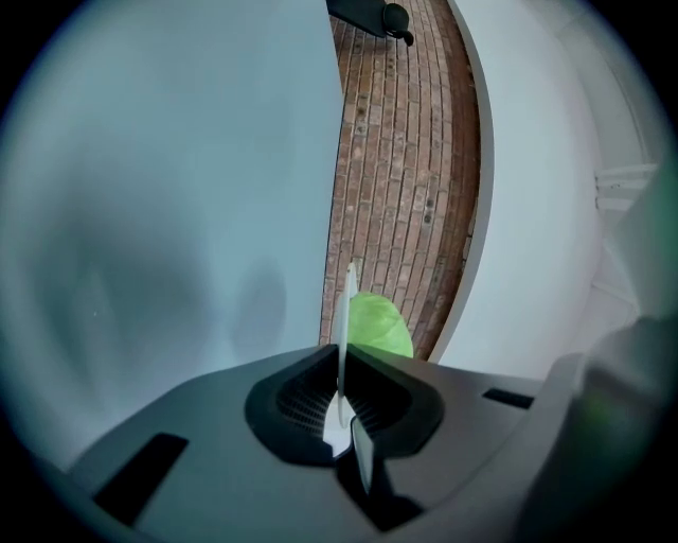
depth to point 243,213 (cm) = 15.5
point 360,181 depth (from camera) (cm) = 62.5
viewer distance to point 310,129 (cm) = 28.2
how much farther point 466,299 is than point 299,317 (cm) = 16.0
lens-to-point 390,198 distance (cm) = 63.3
